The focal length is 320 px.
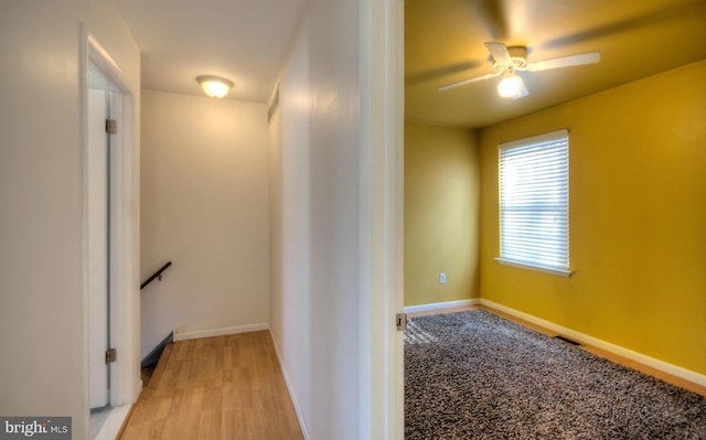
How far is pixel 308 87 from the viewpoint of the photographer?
1.83 m

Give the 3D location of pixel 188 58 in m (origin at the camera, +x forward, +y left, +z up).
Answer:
(2.51, 1.30, 1.26)

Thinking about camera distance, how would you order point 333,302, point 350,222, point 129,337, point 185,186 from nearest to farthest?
point 350,222, point 333,302, point 129,337, point 185,186

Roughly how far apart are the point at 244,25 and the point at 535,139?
333 centimetres

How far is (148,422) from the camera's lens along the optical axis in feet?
6.60

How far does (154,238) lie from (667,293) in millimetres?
4671

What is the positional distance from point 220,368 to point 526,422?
2.32 meters

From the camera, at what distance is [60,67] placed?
119cm

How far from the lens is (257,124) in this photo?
11.6 feet

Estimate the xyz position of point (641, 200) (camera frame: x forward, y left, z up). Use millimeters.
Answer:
(2852, -2576, 177)

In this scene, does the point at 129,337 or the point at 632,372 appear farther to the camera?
the point at 632,372

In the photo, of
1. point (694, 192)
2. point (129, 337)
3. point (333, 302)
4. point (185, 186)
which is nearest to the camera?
point (333, 302)

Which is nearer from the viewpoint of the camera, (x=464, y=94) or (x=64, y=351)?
(x=64, y=351)

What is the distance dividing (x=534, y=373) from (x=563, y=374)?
23 cm

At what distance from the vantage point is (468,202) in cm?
458

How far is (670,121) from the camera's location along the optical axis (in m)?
2.66

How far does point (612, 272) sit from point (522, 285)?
105cm

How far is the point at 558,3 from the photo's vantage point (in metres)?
1.79

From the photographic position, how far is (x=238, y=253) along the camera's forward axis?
3.51 metres

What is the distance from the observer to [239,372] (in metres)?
2.65

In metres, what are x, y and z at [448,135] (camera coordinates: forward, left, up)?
(4.44, -1.33, 1.18)

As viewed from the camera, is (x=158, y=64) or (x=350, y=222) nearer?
(x=350, y=222)

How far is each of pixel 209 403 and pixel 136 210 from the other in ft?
4.76
